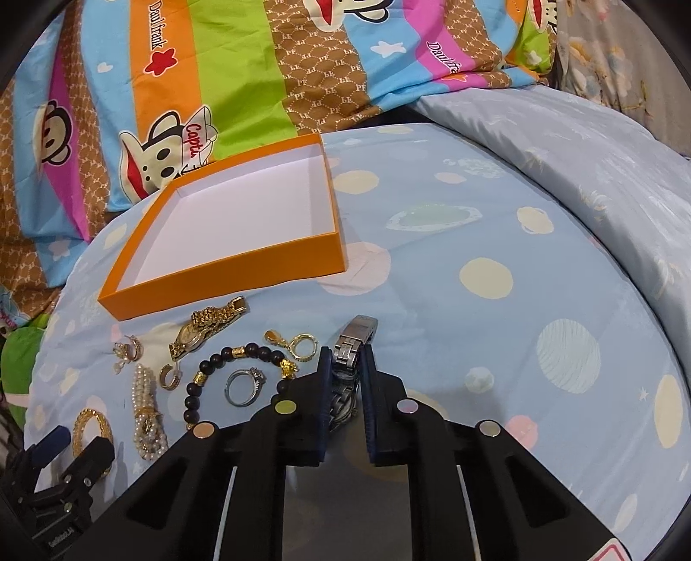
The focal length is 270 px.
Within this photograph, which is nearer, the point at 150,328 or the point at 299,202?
the point at 150,328

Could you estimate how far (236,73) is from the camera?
0.315 metres

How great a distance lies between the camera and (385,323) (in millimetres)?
141

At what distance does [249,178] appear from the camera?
0.284 metres

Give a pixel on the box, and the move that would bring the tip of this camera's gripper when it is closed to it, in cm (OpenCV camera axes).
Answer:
(225, 276), offset (-7.7, -4.5, 2.5)

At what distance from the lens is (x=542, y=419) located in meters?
0.091

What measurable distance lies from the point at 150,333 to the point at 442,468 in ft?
0.656

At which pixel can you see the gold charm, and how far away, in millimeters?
(302, 345), 139 millimeters

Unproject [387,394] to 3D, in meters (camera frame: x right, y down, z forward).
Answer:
(0.014, 0.035, 0.085)

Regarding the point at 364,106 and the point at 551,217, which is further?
the point at 364,106

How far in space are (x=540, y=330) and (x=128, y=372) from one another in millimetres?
273

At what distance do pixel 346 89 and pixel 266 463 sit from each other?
465mm

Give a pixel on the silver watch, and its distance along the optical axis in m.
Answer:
[356, 337], 0.122 m

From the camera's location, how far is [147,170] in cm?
33.6

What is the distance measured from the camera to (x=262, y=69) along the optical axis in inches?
12.77

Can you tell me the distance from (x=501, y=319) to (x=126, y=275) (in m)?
0.299

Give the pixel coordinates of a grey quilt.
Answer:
(605, 181)

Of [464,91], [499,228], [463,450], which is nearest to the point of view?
[463,450]

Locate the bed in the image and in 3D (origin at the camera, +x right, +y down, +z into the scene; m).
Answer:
(497, 242), at (0.106, -0.034, 0.165)

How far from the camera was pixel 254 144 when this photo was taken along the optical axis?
0.376 metres

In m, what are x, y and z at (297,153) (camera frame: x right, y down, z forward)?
(-0.060, -0.165, 0.287)

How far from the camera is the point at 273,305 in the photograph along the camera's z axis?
0.515ft
